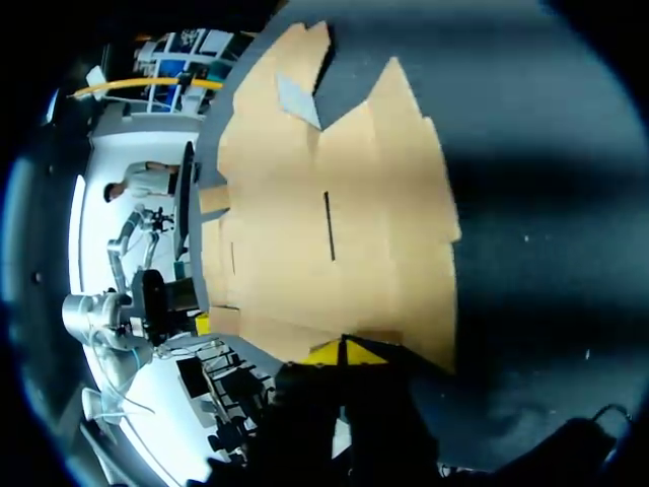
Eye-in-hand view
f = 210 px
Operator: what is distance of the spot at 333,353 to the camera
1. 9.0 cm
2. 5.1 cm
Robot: 1.
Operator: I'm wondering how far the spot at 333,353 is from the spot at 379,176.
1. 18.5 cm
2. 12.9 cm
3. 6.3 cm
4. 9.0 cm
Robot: 4.
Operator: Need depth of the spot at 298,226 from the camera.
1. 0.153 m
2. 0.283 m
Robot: 1.
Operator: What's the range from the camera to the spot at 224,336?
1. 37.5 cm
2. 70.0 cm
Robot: 1.
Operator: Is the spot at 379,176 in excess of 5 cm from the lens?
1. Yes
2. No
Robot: 1.
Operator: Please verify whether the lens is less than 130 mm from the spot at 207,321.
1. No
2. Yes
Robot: 1.
